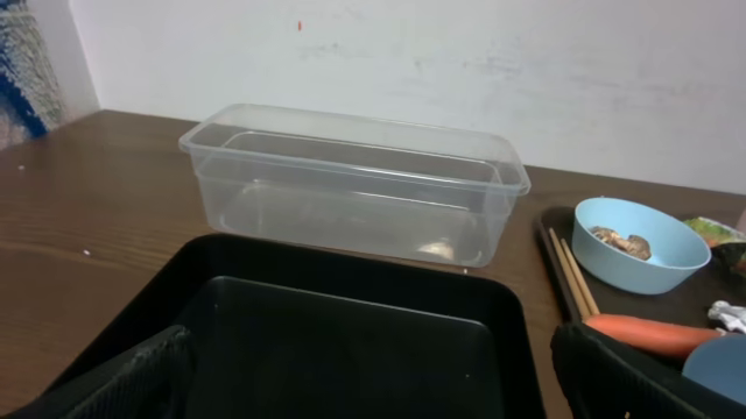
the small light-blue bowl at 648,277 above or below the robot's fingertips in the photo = Above.
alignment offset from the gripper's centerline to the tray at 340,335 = 26 mm left, 143 mm down.
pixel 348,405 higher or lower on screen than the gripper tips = Lower.
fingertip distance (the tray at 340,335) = 207 mm.
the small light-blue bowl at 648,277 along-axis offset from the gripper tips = 205 mm.
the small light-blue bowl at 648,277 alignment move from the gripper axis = 245 mm right, 130 mm down.
